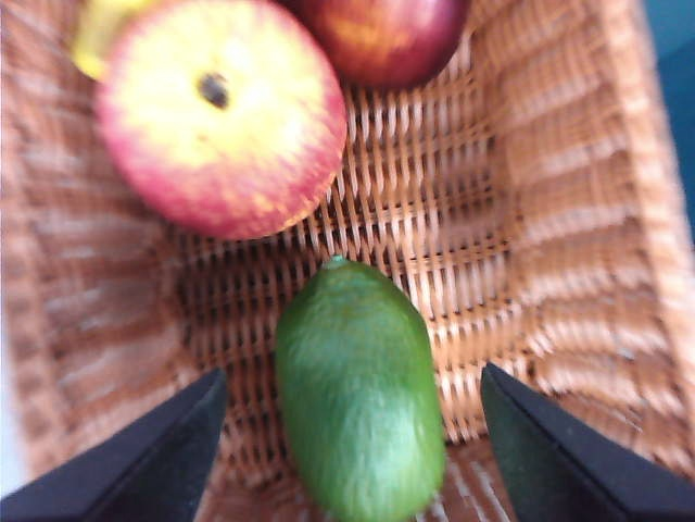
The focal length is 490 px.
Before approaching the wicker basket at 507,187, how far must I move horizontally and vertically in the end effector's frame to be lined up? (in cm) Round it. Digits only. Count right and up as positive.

(6, 3)

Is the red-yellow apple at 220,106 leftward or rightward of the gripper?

left

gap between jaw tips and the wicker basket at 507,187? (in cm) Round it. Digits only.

11

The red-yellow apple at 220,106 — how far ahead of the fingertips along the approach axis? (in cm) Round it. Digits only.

3

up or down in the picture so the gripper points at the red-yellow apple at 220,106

up

